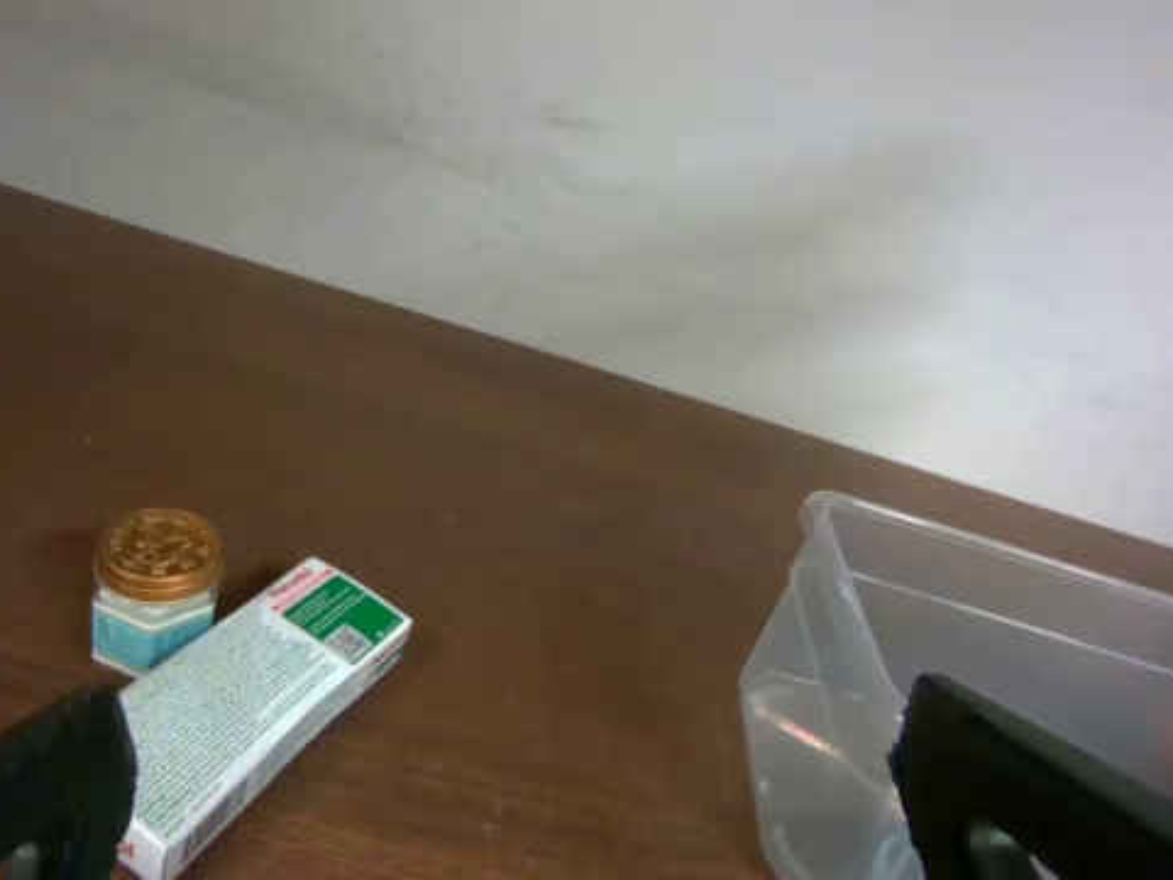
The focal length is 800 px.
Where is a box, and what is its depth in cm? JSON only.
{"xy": [230, 707], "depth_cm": 24.8}
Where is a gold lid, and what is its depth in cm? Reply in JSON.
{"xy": [160, 546], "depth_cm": 26.7}
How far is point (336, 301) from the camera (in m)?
0.606
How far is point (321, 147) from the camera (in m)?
0.588
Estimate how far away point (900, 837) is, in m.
0.215
